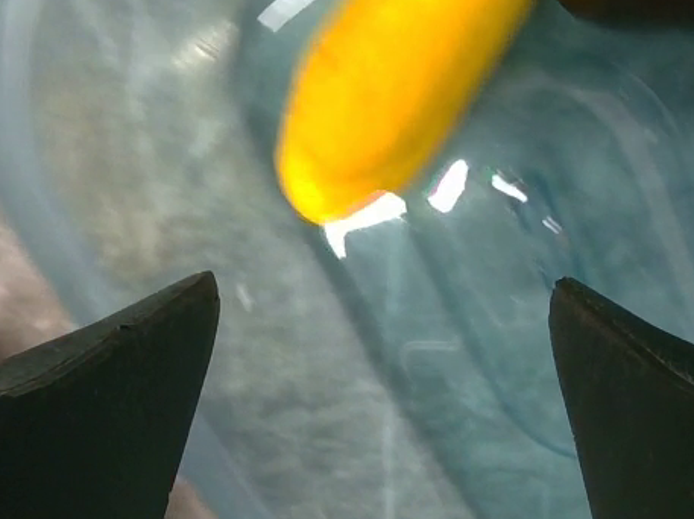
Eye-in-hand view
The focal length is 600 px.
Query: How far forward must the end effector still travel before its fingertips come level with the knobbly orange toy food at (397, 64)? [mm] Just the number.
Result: 50
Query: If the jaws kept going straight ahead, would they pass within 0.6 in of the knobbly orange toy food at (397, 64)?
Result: Nope.
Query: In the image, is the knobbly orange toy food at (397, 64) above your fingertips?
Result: Yep.
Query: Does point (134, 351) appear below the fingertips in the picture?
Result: Yep.
